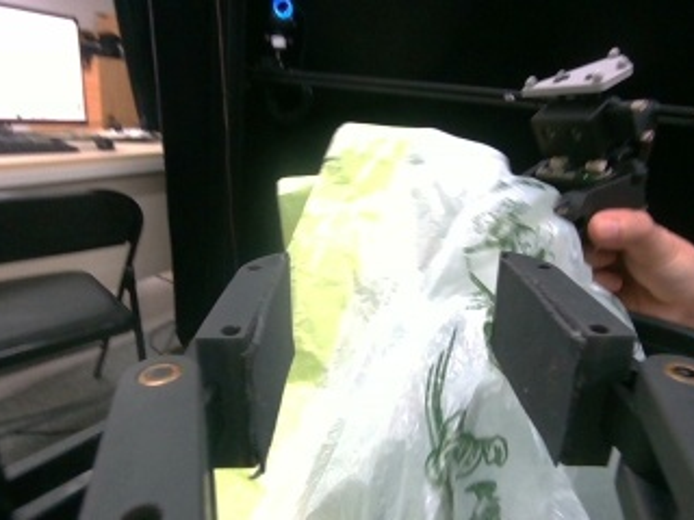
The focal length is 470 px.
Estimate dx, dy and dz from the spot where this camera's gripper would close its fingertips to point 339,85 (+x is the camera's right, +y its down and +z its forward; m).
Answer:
(-0.033, -0.529, 1.291)

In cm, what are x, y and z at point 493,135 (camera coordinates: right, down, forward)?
(38.8, -33.0, 123.9)

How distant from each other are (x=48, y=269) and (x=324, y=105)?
40.06 inches

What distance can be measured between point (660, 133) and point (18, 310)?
5.210ft

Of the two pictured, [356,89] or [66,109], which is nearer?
[356,89]

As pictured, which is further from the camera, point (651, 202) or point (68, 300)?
point (68, 300)

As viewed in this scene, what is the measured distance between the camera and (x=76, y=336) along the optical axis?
3.786ft

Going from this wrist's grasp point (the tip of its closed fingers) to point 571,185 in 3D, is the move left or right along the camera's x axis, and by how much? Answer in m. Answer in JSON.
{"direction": "right", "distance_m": 0.130}

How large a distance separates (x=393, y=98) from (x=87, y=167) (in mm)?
997

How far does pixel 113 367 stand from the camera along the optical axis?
1692mm

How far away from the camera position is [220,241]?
1.675m

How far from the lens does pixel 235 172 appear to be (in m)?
1.600

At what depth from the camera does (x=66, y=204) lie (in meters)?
1.012

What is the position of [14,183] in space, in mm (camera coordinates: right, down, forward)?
(-944, -218, 1330)

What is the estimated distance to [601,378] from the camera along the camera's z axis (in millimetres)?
71

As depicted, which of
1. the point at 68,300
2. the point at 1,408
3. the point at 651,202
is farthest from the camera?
the point at 1,408

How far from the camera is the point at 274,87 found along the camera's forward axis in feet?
5.153

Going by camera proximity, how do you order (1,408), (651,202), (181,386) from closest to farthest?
(181,386), (651,202), (1,408)

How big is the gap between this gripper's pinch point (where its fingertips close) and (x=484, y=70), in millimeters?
1263

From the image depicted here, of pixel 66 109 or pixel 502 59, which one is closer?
pixel 502 59

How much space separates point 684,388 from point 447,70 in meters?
1.337

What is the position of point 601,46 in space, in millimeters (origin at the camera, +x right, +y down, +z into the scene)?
(589, -493, 1073)

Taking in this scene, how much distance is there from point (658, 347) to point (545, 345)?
0.234 metres

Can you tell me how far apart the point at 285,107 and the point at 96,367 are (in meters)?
1.110

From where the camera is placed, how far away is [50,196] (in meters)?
0.978

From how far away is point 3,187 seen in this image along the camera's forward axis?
1.309 m

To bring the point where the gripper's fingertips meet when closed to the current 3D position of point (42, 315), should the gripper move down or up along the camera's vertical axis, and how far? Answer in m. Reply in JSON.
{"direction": "down", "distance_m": 0.131}
